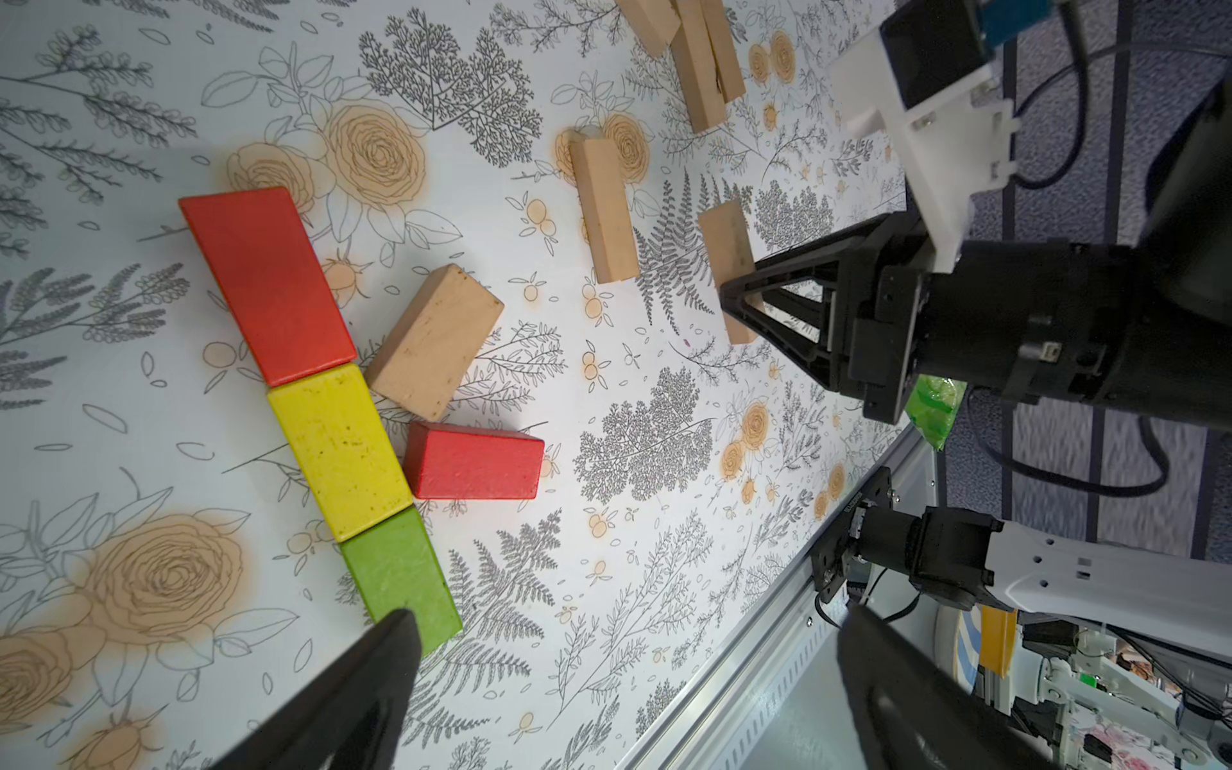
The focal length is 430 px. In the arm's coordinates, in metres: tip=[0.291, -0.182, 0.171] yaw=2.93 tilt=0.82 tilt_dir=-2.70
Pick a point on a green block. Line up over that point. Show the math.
Green block: at (391, 557)
Spot straight below the gripper: (440, 506)
Offset right in the image ≈ -0.019 m
Offset up in the image ≈ -0.016 m
Image right, in the arm's axes = (cos(yaw), sin(yaw)) = (cos(2.93), sin(2.93)) = (-0.978, 0.210)
Image up, in the arm's axes = (-sin(yaw), cos(yaw)) = (-0.210, -0.978)
Move = offset right × image right + offset up × image up = -0.019 × (-0.978, 0.210) + (-0.016) × (-0.210, -0.978) = (0.022, 0.012) m
Target = tip + move = (0.291, -0.182) + (0.022, 0.012) = (0.313, -0.170) m
Distance to move = √(0.022² + 0.012²) = 0.025 m
Lined up to begin with (within 0.02 m)? 0.025 ≥ 0.02, so no
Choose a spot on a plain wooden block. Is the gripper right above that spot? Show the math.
Plain wooden block: at (417, 370)
Spot straight below the gripper: (440, 506)
Offset right in the image ≈ -0.010 m
Offset up in the image ≈ 0.055 m
Image right, in the arm's axes = (cos(yaw), sin(yaw)) = (cos(2.93), sin(2.93)) = (-0.978, 0.210)
Image up, in the arm's axes = (-sin(yaw), cos(yaw)) = (-0.210, -0.978)
Move = offset right × image right + offset up × image up = -0.010 × (-0.978, 0.210) + 0.055 × (-0.210, -0.978) = (-0.002, -0.056) m
Target = tip + move = (0.291, -0.182) + (-0.002, -0.056) = (0.289, -0.238) m
Distance to move = √((-0.002)² + (-0.056)²) = 0.056 m
Lined up (within 0.02 m)? 0.056 ≥ 0.02, so no
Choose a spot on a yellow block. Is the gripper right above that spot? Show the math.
Yellow block: at (323, 407)
Spot straight below the gripper: (440, 506)
Offset right in the image ≈ -0.043 m
Offset up in the image ≈ 0.042 m
Image right, in the arm's axes = (cos(yaw), sin(yaw)) = (cos(2.93), sin(2.93)) = (-0.978, 0.210)
Image up, in the arm's axes = (-sin(yaw), cos(yaw)) = (-0.210, -0.978)
Move = offset right × image right + offset up × image up = -0.043 × (-0.978, 0.210) + 0.042 × (-0.210, -0.978) = (0.033, -0.050) m
Target = tip + move = (0.291, -0.182) + (0.033, -0.050) = (0.324, -0.232) m
Distance to move = √(0.033² + (-0.050)²) = 0.060 m
Lined up (within 0.02 m)? 0.060 ≥ 0.02, so no
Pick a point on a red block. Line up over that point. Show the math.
Red block: at (250, 233)
Spot straight below the gripper: (440, 506)
Offset right in the image ≈ -0.062 m
Offset up in the image ≈ 0.096 m
Image right, in the arm's axes = (cos(yaw), sin(yaw)) = (cos(2.93), sin(2.93)) = (-0.978, 0.210)
Image up, in the arm's axes = (-sin(yaw), cos(yaw)) = (-0.210, -0.978)
Move = offset right × image right + offset up × image up = -0.062 × (-0.978, 0.210) + 0.096 × (-0.210, -0.978) = (0.040, -0.107) m
Target = tip + move = (0.291, -0.182) + (0.040, -0.107) = (0.331, -0.289) m
Distance to move = √(0.040² + (-0.107)²) = 0.114 m
Lined up to begin with (within 0.02 m)? 0.114 ≥ 0.02, so no
